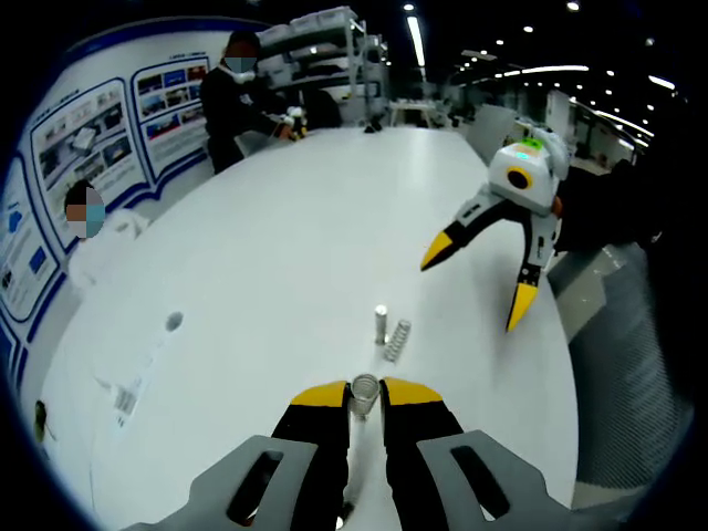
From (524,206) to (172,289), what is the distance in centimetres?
57.4

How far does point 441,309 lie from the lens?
29.4 centimetres

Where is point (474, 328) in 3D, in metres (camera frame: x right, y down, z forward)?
(0.145, 0.072, 0.267)

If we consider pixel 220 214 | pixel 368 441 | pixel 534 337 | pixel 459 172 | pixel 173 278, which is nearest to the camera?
pixel 368 441

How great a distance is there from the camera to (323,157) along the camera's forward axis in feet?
2.810

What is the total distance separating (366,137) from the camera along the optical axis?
1120mm

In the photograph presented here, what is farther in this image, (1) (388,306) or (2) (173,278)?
(2) (173,278)

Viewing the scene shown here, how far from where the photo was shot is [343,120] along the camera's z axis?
1.925 m

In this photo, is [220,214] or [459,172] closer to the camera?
[220,214]

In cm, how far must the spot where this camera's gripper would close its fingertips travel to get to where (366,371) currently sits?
13.5

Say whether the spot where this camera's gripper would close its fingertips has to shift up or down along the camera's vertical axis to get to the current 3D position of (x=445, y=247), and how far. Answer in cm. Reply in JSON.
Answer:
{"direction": "up", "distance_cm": 8.5}

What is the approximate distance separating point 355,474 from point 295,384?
11.8 centimetres

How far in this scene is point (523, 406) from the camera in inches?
7.12

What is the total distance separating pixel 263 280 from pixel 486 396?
1.150 ft

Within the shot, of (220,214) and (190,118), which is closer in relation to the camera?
(220,214)

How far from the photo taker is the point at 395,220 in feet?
1.505

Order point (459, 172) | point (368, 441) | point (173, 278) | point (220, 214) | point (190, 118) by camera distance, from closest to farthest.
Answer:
point (368, 441) → point (173, 278) → point (220, 214) → point (459, 172) → point (190, 118)

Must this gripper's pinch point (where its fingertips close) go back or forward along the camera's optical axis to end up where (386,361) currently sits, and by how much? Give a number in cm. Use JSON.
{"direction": "forward", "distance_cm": 13.3}

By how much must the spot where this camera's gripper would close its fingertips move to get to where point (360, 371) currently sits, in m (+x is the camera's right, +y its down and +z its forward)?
(-0.003, 0.050, 0.125)

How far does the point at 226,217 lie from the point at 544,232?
66.2 centimetres

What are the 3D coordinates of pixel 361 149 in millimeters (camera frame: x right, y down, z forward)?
(8, -519, 909)

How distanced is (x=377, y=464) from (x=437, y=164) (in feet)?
2.722

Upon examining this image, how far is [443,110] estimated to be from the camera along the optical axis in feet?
13.474

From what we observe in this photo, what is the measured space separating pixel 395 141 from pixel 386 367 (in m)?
1.089

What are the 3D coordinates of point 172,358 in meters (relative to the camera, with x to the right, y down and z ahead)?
(-0.275, 0.128, 0.245)

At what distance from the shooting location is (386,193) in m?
0.555

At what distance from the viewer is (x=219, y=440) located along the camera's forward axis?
0.173m
